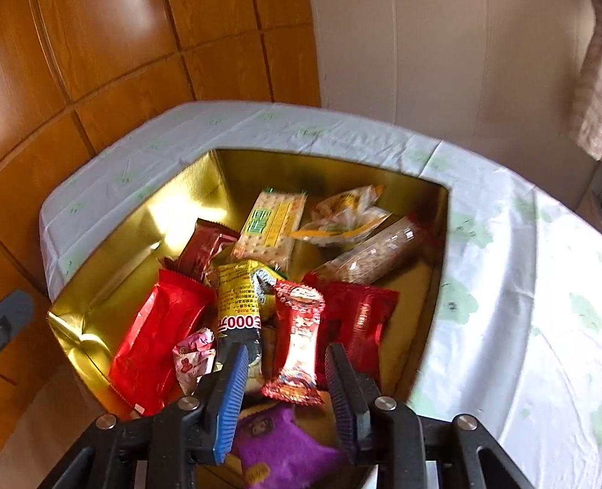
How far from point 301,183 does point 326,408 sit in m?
0.227

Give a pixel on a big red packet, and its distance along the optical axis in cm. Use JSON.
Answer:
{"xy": [156, 340], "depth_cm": 18.2}

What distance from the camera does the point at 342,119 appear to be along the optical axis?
0.460 metres

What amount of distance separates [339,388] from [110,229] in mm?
372

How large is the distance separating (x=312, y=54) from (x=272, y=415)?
1.501 metres

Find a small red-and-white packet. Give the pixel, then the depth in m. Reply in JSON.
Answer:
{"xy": [297, 344], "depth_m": 0.156}

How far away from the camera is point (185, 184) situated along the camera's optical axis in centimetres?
30.2

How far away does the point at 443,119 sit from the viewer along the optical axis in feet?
3.543

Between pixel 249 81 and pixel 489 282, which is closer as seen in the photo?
pixel 489 282

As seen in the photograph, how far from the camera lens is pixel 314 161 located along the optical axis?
278mm

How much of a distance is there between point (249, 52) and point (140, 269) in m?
1.021

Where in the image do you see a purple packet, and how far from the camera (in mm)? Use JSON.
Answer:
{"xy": [288, 458], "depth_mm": 105}

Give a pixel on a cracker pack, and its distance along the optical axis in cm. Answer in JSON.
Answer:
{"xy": [270, 226], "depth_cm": 25.2}

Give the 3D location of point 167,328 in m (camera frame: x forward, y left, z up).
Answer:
(0.187, 0.100, -0.062)

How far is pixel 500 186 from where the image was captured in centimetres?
30.9

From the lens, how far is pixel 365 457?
0.057m

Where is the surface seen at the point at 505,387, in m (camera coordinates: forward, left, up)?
(0.146, -0.154, -0.099)

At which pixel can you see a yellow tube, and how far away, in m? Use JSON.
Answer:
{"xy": [242, 303], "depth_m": 0.180}

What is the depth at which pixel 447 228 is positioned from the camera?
18.5cm

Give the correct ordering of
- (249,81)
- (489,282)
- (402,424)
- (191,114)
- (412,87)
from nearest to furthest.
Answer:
(402,424), (489,282), (191,114), (249,81), (412,87)

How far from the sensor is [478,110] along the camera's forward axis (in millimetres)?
936

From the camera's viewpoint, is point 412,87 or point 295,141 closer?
point 295,141

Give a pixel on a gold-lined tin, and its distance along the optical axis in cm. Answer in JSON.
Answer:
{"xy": [119, 249], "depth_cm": 24.2}
